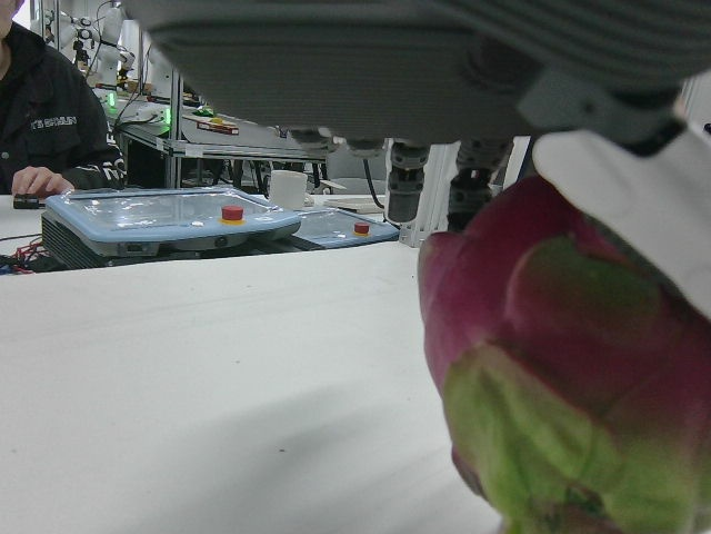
3D distance between pixel (x=167, y=431) and pixel (x=271, y=427) (centimeters) ... 6
range pixel (x=44, y=82) to pixel (x=271, y=320) (centimeters) ... 107
distance between pixel (x=469, y=512) and pixel (x=686, y=164) (centimeters) ... 25
